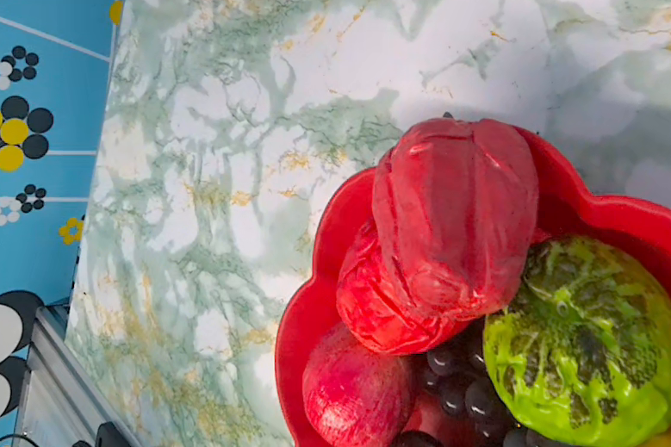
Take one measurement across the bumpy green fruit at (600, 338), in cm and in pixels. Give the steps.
Physical size ~ 6.9 cm
Endpoints: (541, 434), (644, 268)
Size in pixels = sqrt((644 - 541)**2 + (434 - 268)**2) = 195 px
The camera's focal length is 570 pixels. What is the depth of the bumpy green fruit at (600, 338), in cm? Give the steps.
Depth = focal length * physical size / size in pixels = 570 * 6.9 / 195 = 20.2 cm
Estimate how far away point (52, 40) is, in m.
0.651
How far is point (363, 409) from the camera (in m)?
0.278
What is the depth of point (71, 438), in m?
0.615
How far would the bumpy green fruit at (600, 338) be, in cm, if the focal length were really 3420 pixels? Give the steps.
Depth = focal length * physical size / size in pixels = 3420 * 6.9 / 195 = 121.0 cm
